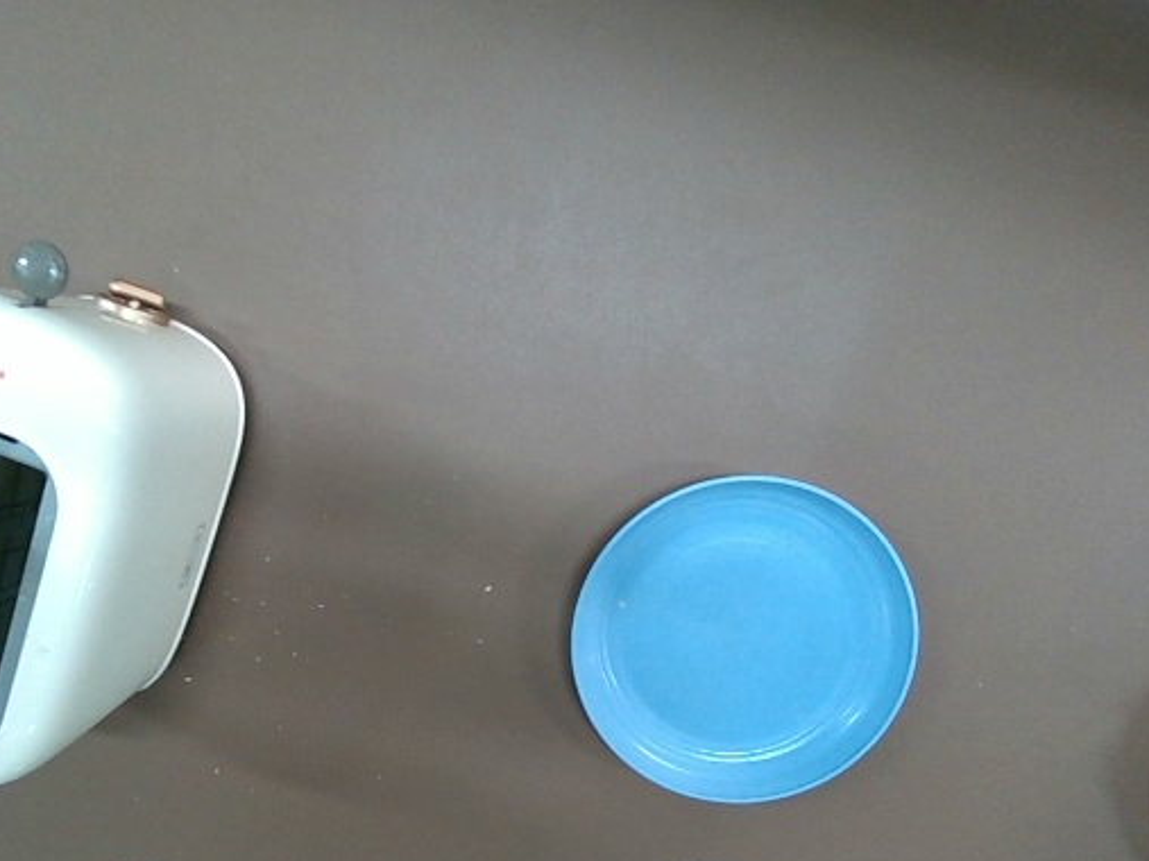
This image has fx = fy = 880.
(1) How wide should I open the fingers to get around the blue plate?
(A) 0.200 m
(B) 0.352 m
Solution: (A) 0.200 m
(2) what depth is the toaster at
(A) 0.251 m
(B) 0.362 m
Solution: (B) 0.362 m
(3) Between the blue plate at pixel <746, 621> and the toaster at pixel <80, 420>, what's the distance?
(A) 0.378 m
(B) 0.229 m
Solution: (A) 0.378 m
